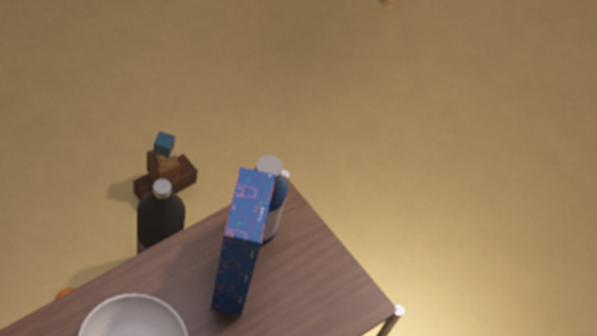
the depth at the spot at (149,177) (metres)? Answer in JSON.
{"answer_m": 1.66}
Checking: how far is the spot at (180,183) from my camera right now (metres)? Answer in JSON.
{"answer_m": 1.68}
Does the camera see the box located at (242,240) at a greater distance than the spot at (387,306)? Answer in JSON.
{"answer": false}
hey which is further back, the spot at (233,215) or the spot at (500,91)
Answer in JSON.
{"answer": "spot at (500,91)"}
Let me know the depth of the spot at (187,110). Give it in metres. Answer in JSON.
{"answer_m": 1.84}
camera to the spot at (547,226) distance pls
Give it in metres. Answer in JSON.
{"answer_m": 1.82}
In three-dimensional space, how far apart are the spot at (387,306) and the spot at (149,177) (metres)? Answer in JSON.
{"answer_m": 0.81}
